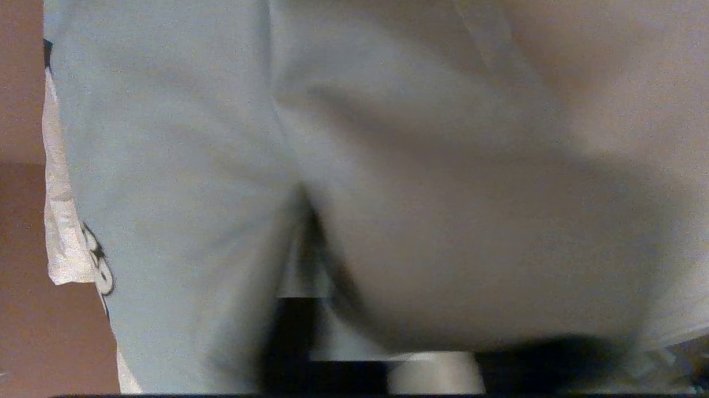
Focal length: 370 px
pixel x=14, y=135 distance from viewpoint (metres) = 2.31
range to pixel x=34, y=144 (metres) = 2.39
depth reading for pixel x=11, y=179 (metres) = 2.45
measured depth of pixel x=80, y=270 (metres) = 1.47
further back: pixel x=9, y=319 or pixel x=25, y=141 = pixel x=25, y=141
